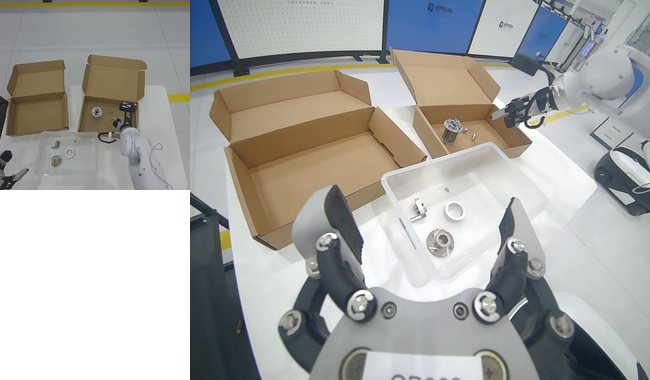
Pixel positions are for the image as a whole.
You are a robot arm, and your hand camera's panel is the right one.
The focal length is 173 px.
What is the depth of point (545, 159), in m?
0.608
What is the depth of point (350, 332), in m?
0.057
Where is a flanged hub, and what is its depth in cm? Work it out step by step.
Pixel: (441, 242)
Endpoints: (427, 236), (453, 249)
Size in the image = √((453 - 427)² + (249 - 236)²) = 29 px
Actual size ≈ 5.8 cm
Depth = focal length · actual size / size in the image = 173 · 5.8 / 29 = 34.6 cm
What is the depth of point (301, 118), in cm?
39.0
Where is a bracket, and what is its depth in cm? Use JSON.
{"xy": [418, 211], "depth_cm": 36.9}
